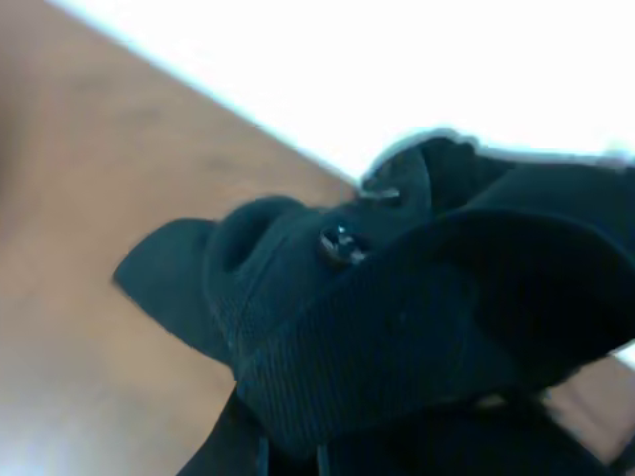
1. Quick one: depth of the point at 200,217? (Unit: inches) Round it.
19 in, roughly.
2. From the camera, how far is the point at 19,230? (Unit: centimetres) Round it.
Looks like 42 cm.
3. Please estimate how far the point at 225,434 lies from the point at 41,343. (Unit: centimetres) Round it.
My estimate is 42 cm.
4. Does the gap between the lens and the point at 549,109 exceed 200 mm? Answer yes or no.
yes
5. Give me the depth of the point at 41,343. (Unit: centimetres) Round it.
Roughly 39 cm.
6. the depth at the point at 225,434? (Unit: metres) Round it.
0.06 m or so.
